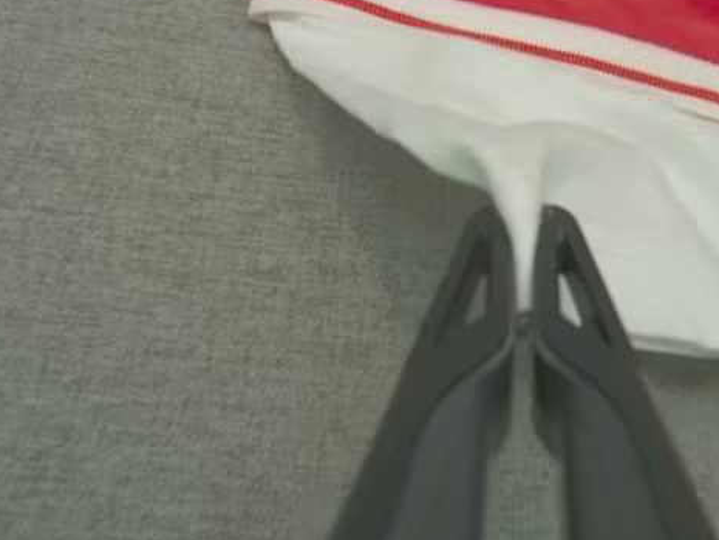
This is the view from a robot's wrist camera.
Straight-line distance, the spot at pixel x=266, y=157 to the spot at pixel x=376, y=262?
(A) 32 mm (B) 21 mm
(A)
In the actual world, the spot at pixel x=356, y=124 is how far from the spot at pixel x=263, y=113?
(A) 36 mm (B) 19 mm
(B)
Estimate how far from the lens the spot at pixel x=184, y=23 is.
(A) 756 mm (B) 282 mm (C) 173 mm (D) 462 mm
(C)
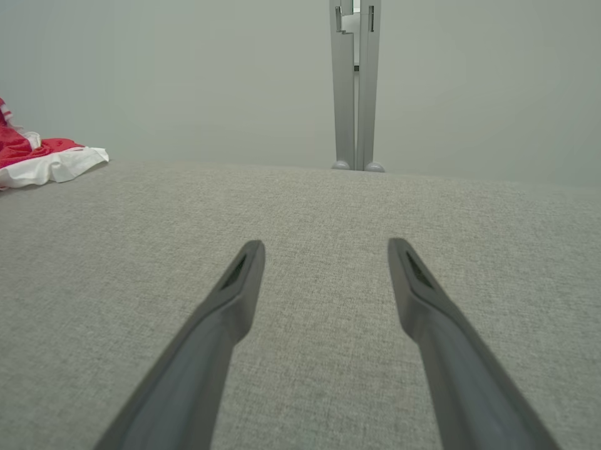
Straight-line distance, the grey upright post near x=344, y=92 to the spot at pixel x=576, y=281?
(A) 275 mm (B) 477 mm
(B)
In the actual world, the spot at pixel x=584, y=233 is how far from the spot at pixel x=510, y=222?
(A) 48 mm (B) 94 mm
(A)
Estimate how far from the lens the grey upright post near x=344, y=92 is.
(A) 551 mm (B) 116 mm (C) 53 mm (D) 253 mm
(A)
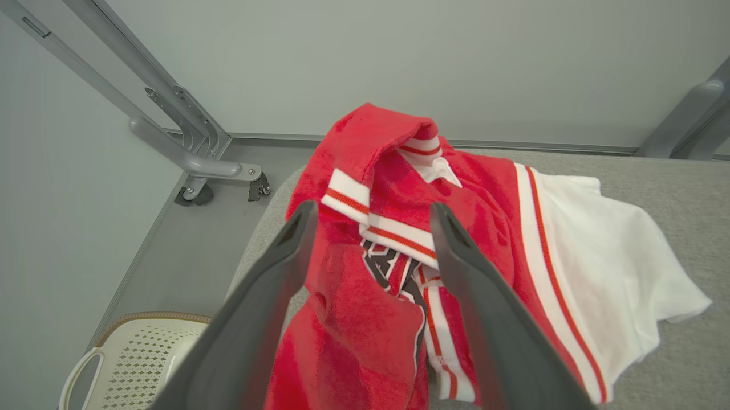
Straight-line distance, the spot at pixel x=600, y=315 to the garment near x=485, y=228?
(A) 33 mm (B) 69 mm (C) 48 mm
(B)
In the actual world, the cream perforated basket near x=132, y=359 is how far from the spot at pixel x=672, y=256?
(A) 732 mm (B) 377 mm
(A)
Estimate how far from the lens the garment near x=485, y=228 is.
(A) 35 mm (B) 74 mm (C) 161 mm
(C)
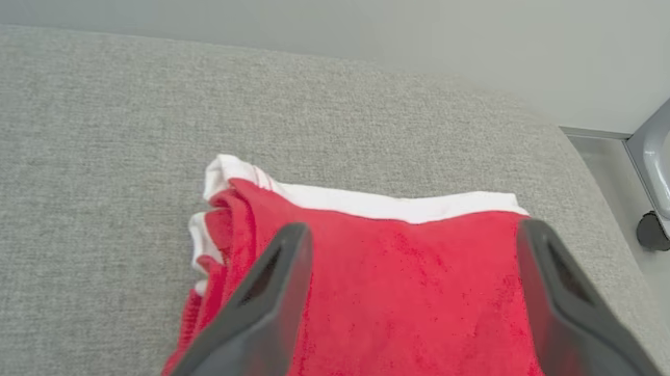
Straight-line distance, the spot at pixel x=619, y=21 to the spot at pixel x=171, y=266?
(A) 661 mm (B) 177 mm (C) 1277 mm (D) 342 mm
(A)
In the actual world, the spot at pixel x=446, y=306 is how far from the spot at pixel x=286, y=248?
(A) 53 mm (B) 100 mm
(B)
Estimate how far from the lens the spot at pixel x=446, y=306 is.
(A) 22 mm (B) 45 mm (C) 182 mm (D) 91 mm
(C)
